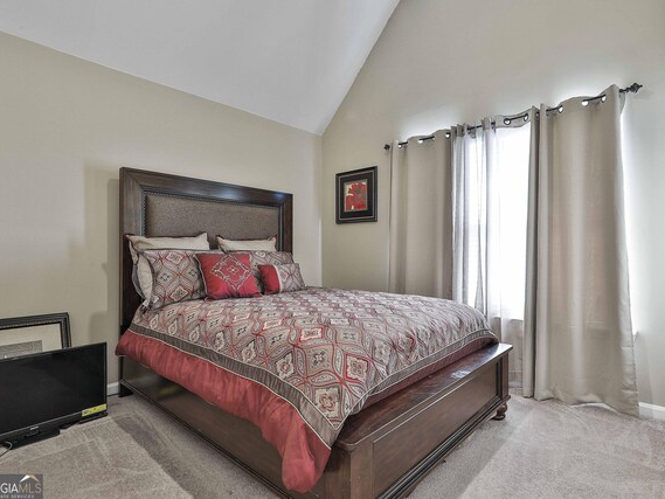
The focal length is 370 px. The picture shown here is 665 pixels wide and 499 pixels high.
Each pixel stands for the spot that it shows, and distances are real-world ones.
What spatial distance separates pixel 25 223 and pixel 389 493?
2.82 m

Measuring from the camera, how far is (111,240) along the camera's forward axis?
2987mm

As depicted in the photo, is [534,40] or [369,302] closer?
[369,302]

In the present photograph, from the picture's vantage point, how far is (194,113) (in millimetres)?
3461

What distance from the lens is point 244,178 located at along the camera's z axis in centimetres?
383

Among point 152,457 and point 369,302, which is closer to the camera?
point 152,457

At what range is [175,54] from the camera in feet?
10.2

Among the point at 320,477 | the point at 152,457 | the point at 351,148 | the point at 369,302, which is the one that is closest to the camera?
the point at 320,477

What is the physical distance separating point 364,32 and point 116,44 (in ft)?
7.53

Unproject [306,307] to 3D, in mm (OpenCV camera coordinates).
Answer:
(-151, 347, 2208)

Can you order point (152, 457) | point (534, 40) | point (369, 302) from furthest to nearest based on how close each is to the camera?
point (534, 40)
point (369, 302)
point (152, 457)

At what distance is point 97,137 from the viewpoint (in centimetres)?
291

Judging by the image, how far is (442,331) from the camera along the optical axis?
200 cm

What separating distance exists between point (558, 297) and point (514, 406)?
0.84 m

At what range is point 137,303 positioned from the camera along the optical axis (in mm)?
2956

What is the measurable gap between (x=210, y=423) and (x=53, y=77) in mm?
2666

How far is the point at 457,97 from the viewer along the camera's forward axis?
333cm

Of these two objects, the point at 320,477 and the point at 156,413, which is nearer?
the point at 320,477

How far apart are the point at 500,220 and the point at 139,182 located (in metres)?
2.93

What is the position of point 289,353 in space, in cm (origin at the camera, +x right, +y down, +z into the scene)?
(-18, 43, 153)

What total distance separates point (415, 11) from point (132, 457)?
14.0 feet

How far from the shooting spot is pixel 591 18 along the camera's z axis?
2602 mm

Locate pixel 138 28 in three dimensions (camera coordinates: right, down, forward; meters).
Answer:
(-1.46, -1.67, 2.84)
